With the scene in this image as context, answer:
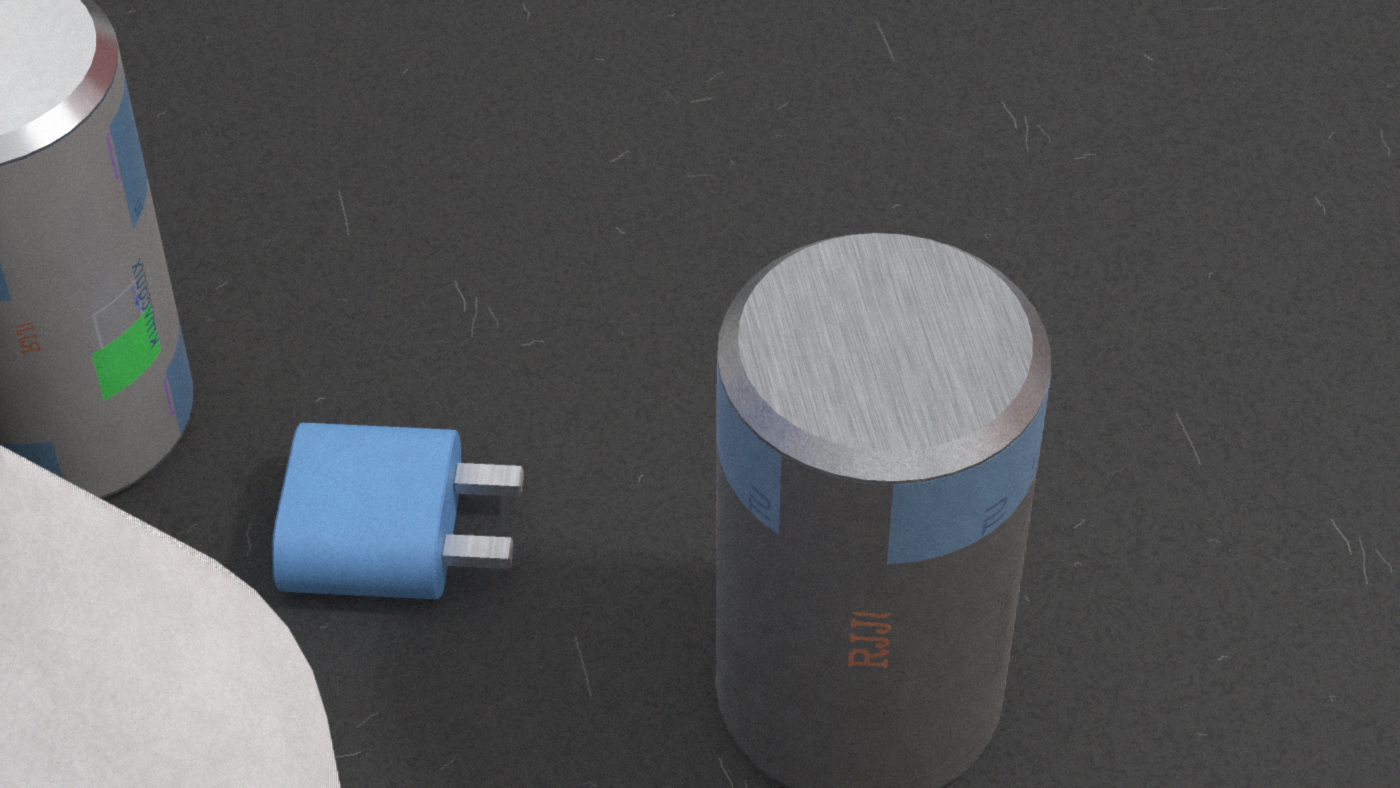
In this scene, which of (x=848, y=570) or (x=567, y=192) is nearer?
(x=848, y=570)

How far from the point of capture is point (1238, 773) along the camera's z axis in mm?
600

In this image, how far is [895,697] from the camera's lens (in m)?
0.559

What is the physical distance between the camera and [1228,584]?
63.5 cm

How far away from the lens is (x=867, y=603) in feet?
1.751

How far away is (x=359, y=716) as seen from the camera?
611 millimetres

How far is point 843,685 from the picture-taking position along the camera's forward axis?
0.556 m

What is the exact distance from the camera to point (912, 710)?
1.850ft

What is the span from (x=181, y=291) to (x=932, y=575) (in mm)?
258

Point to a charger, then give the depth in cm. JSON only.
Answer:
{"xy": [381, 511], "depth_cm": 62.4}

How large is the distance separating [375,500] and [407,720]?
53 mm

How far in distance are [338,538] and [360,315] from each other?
3.62 inches

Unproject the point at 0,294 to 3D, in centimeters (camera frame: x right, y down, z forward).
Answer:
(-15.5, -2.2, 58.9)

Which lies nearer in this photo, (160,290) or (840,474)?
(840,474)

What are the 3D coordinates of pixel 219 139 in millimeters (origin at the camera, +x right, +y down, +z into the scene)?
(-133, -71, 738)

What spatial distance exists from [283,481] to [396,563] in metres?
0.053

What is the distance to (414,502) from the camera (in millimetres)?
625

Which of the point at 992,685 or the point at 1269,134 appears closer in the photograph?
the point at 992,685
